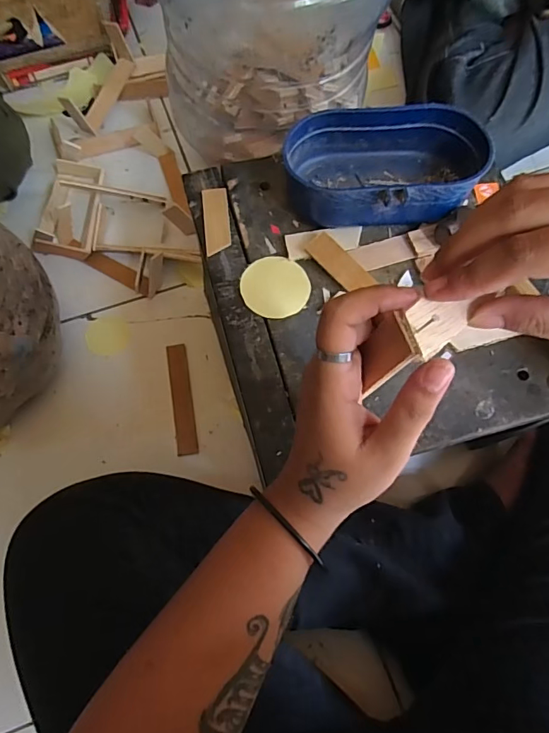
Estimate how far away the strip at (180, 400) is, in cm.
54.4
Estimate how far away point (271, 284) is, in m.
0.363
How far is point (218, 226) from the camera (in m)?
0.385
